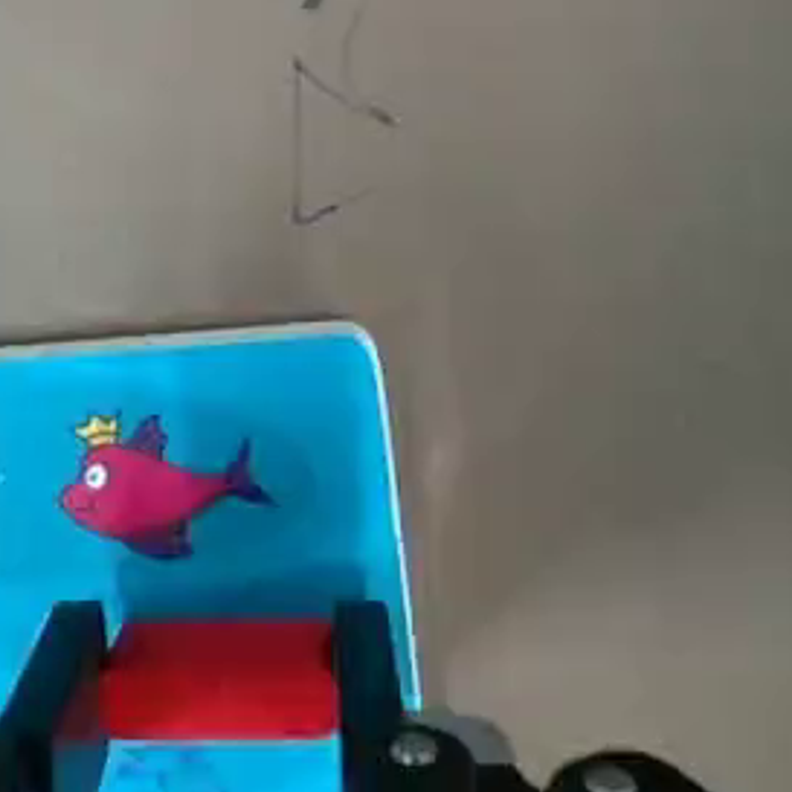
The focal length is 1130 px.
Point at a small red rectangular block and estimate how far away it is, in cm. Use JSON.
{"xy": [184, 680], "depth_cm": 15.1}
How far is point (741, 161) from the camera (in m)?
0.15
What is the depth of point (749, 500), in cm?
15.6
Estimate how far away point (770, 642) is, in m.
0.16
